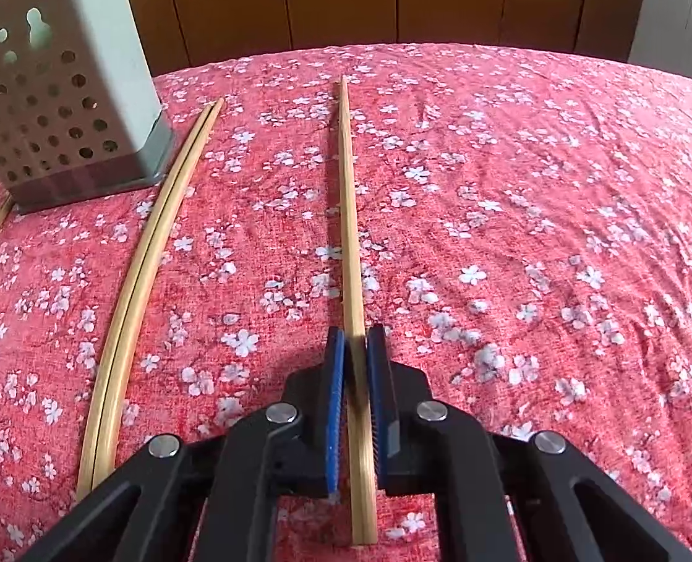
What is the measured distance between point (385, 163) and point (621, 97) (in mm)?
246

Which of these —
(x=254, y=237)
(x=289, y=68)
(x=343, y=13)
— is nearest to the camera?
(x=254, y=237)

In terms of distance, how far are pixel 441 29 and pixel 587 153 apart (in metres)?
1.28

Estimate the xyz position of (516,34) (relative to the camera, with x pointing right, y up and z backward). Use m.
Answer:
(0.674, 0.956, -1.161)

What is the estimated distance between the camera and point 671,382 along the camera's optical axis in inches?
4.28

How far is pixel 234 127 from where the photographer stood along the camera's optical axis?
0.729ft

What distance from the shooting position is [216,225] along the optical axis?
0.568ft

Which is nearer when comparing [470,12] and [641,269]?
[641,269]

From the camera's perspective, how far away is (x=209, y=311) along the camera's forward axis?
0.479ft

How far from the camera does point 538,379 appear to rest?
121 millimetres

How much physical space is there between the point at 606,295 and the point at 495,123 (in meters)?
0.13

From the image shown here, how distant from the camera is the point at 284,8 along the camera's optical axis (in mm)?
1026

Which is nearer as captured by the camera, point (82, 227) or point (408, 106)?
point (82, 227)

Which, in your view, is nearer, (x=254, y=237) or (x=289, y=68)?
(x=254, y=237)

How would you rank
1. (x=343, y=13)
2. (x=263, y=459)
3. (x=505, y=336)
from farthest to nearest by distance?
1. (x=343, y=13)
2. (x=505, y=336)
3. (x=263, y=459)

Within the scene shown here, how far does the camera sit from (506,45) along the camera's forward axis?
3.943 feet

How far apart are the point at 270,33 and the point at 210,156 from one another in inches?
47.02

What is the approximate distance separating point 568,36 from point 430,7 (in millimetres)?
641

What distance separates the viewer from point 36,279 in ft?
0.53

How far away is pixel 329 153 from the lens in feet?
0.66

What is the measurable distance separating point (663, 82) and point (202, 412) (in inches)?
20.03

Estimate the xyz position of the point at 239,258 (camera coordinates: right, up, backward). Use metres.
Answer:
(-0.046, 0.009, -0.161)

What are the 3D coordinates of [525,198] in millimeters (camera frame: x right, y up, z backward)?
(90, 40, -173)
